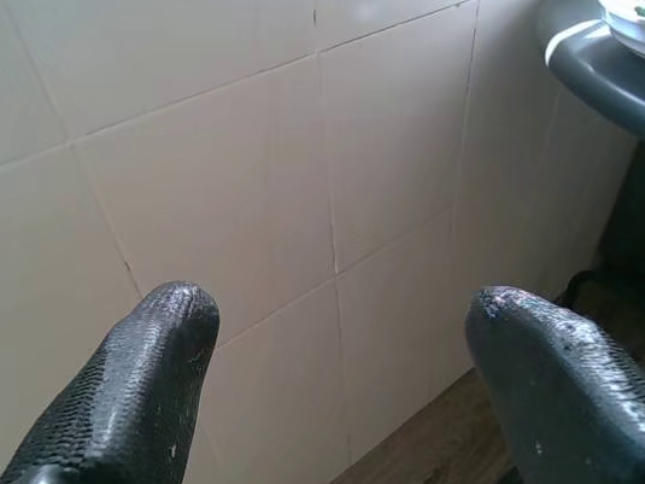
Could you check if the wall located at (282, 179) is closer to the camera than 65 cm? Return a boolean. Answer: true
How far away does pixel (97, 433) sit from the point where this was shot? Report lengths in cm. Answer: 5.7 cm
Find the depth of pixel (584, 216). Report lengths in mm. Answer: 894 mm
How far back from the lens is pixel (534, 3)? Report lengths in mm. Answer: 533 mm
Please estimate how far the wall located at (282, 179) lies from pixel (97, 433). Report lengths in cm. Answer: 38.6 cm
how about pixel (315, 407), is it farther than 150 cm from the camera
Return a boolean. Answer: false
